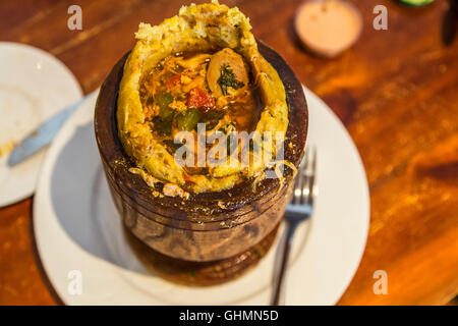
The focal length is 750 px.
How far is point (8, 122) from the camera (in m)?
0.62
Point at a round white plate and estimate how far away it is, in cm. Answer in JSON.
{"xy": [119, 271], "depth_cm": 55.9}
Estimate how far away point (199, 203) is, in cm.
45.6
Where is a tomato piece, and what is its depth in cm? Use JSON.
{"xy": [201, 100], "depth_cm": 48.1}
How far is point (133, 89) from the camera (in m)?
0.47
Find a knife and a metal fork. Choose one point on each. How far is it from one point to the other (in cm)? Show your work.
Knife: at (42, 134), depth ≈ 61.3 cm
Metal fork: at (296, 214), depth ≈ 57.7 cm
Offset in the image plane ≈ 21.4 cm
Depth offset = 61.3 - 57.7 = 3.6 cm
Total distance = sqrt(offset in the image plane^2 + depth offset^2) = sqrt(21.4^2 + 3.6^2) = 21.7 cm
